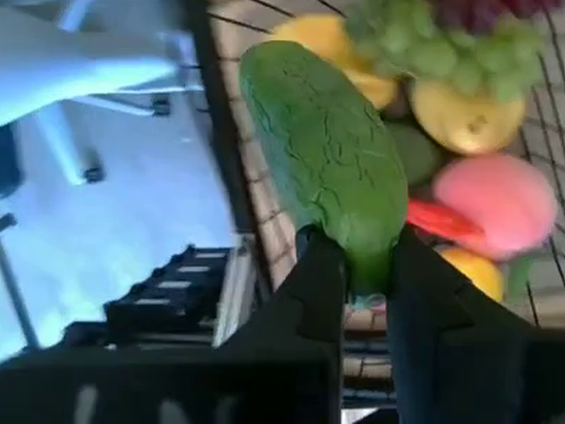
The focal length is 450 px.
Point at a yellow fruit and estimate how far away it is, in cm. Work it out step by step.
Pixel: (472, 123)
Edges: (412, 109), (517, 131)
Apparent span = √((517 − 412)² + (131 − 109)²) = 107 px
Real span ≈ 6.7 cm
Depth = focal length × real span / apparent span = 450 × 6.7 / 107 = 28.2 cm
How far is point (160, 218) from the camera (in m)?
1.386
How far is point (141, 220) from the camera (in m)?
1.416
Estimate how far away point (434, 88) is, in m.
0.276
